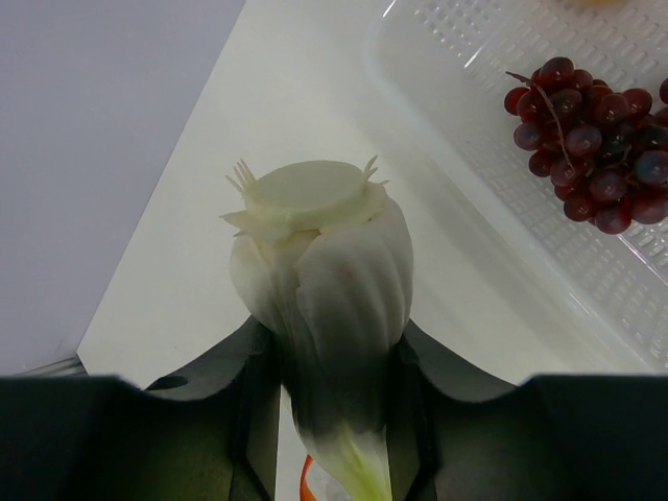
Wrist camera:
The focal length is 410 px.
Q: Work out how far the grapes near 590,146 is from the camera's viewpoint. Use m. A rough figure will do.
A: 0.25 metres
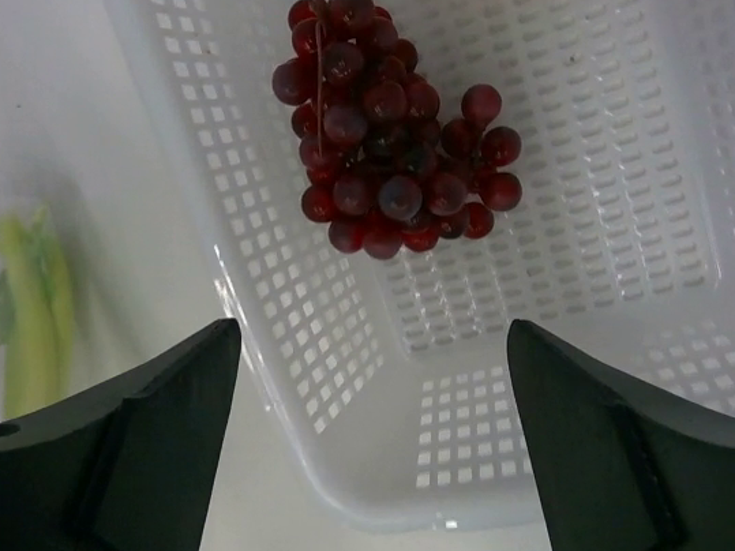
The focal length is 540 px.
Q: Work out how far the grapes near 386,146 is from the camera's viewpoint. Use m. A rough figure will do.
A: 0.25 metres
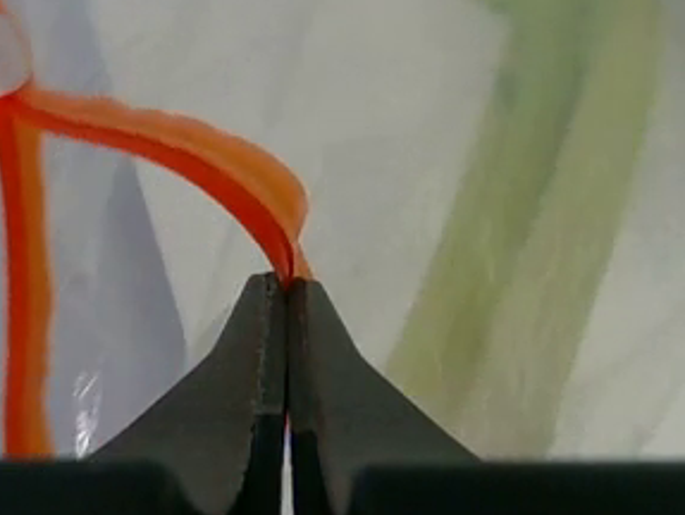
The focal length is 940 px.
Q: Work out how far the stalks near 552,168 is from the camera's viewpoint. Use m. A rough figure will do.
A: 0.43 metres
